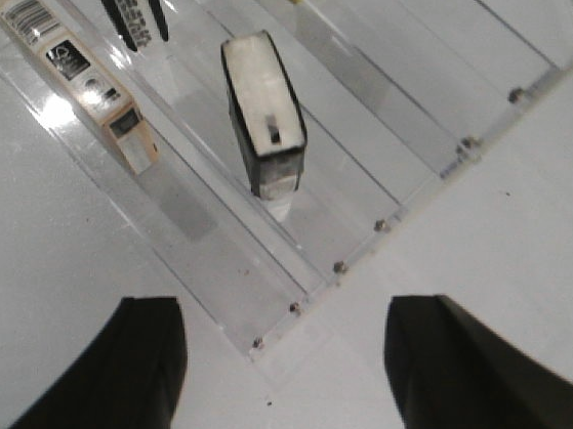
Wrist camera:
Operator: Hey, which is nearer the camera, the spot at pixel column 503, row 179 or the spot at pixel column 49, row 362? Reply in plain English.
Robot: The spot at pixel column 49, row 362 is closest.
Operator: How far is the spot at pixel column 491, row 263 from where the picture was taken? (Unit: millimeters) Reply in plain English.
Robot: The spot at pixel column 491, row 263 sits about 359 millimetres away.
Operator: How much is the distance from the spot at pixel column 190, row 194 to the spot at pixel column 232, row 280? (Unit: millimeters) Reply in plain English.
Robot: Straight line: 67 millimetres.
Operator: How far does the camera sit from the spot at pixel column 118, row 280? (Unit: millimeters) Reply in plain English.
Robot: Estimated at 334 millimetres.
Operator: How far do you reckon the spot at pixel column 276, row 372 is from the spot at pixel column 503, row 179? (Unit: millimeters) Reply in plain English.
Robot: Around 214 millimetres.
